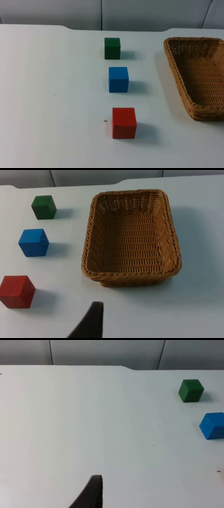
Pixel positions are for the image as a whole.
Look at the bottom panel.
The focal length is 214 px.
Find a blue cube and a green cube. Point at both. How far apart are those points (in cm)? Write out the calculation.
Blue cube: pixel (213, 426), depth ≈ 53.9 cm
Green cube: pixel (191, 390), depth ≈ 63.6 cm
Difference in the image plane ≈ 10.6 cm
Depth difference = 63.6 − 53.9 = 9.7 cm
Distance = √(difference in the image plane² + depth difference²) = √(10.6² + 9.7²) = 14.4 cm
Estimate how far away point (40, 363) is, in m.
0.81
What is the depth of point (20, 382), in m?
0.68
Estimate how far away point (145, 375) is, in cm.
75.6
